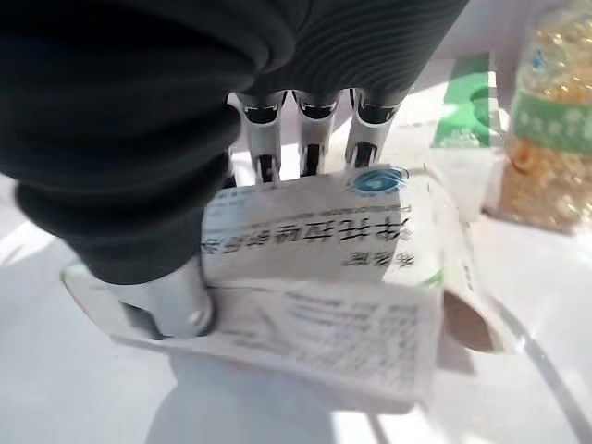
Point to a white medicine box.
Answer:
[324, 277]

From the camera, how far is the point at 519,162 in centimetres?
13.5
